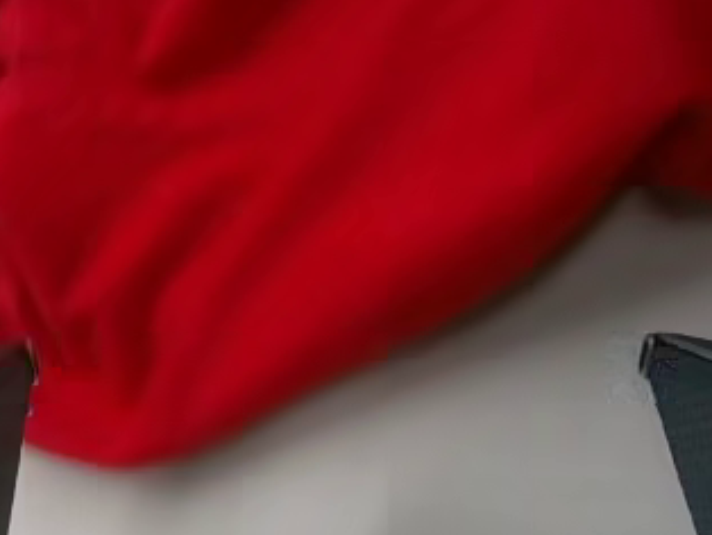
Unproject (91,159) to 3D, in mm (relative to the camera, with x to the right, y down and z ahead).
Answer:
(-50, -20, 165)

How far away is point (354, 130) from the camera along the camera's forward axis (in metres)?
0.133

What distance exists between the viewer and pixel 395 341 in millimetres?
123

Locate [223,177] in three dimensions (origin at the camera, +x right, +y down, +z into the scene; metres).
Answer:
(-0.023, -0.015, 0.150)

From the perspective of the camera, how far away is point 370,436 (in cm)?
13.6

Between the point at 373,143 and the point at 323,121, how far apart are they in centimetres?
1.2

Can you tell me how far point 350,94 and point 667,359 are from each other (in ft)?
0.207

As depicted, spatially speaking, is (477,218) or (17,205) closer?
(477,218)

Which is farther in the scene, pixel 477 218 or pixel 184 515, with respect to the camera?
pixel 184 515

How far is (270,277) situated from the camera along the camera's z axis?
5.32 inches

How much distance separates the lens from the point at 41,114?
170 mm

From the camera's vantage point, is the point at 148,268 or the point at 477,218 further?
the point at 148,268

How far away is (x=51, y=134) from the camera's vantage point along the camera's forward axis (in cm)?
16.8

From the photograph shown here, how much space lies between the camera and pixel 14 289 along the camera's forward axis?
16.7cm

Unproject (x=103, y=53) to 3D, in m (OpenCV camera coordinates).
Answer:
(-0.050, -0.043, 0.174)

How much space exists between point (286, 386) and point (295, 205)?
0.090ft

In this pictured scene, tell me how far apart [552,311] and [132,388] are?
0.237 feet

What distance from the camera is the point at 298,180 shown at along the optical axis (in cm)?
13.7

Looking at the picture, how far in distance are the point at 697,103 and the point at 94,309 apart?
10.2cm

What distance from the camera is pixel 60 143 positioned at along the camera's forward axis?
167mm

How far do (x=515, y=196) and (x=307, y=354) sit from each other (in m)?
0.038
